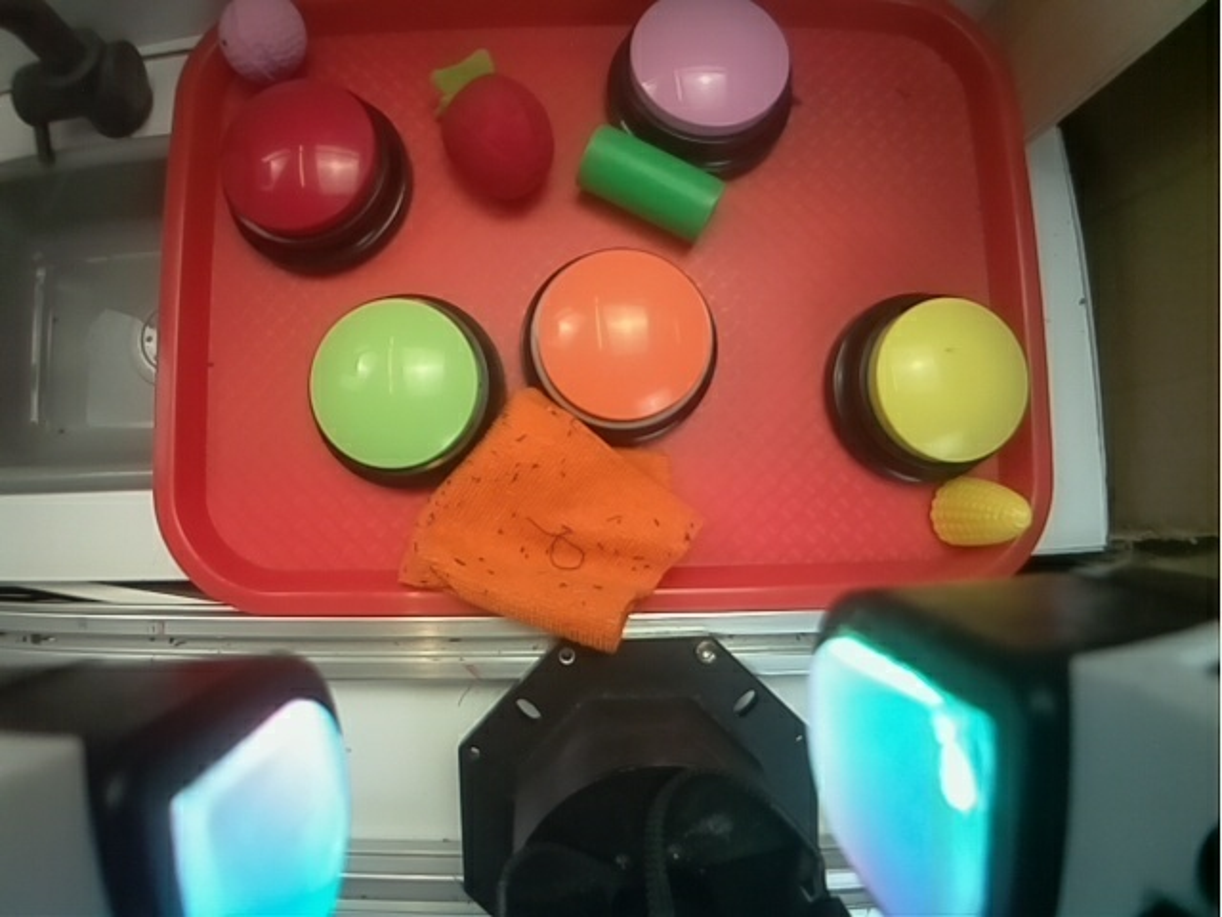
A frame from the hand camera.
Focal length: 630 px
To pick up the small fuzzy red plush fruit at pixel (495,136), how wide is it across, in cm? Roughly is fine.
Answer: approx. 5 centimetres
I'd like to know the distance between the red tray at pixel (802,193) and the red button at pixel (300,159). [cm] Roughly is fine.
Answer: approx. 23 centimetres
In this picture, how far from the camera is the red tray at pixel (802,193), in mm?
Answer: approx. 301 millimetres
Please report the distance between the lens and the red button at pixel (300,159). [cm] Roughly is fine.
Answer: approx. 26 centimetres
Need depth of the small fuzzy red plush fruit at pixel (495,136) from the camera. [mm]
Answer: approx. 264 millimetres
